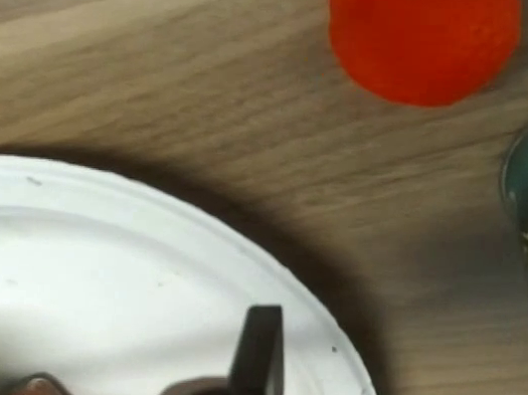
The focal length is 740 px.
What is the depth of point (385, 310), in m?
0.239
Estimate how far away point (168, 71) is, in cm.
20.9
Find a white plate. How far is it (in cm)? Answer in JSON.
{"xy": [105, 282], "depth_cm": 24.1}
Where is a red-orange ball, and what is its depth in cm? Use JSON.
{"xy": [426, 13], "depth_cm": 15.2}
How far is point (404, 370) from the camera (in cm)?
24.9
